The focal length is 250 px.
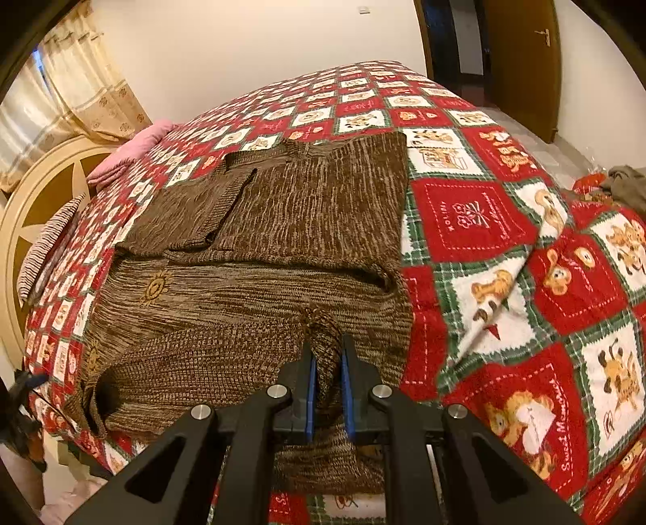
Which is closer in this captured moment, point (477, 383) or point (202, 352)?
point (477, 383)

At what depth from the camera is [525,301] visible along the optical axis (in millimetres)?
117

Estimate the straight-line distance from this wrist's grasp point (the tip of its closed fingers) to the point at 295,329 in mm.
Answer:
22

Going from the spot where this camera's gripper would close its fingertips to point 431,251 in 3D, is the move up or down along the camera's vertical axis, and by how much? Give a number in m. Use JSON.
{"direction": "up", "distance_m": 0.057}

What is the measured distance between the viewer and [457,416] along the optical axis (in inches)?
2.42

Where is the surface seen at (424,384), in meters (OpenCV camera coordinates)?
(0.051, 0.052, 0.112)

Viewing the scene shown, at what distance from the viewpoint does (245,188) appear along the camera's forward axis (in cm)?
25.5

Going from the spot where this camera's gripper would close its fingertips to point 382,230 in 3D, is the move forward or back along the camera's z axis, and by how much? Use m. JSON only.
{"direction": "forward", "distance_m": 0.034}

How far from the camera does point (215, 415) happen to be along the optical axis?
0.07 m

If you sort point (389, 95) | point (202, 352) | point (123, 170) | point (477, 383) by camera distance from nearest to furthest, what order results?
point (477, 383) < point (202, 352) < point (389, 95) < point (123, 170)

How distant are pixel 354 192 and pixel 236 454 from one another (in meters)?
0.19

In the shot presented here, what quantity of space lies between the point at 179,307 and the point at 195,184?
222 mm

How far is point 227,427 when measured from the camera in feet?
0.21

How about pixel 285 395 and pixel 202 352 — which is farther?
pixel 202 352

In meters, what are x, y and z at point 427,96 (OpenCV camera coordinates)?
(0.200, -0.359, 0.356)

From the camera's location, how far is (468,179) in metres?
0.19

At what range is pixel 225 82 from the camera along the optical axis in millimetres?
1381

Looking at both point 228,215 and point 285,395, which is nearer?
point 285,395

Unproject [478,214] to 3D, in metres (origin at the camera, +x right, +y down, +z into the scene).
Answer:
(0.122, -0.053, 0.166)

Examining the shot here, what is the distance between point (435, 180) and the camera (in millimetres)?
200

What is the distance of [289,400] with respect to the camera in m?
0.07

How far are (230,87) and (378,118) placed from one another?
1.88 metres

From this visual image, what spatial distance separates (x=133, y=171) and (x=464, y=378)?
1.19 metres

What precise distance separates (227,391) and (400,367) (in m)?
0.10

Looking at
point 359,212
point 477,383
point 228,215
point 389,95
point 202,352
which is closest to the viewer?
point 477,383

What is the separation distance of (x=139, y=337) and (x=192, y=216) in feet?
0.48

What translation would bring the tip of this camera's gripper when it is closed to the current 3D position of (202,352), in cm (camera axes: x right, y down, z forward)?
(-7.8, 0.9, 1.2)
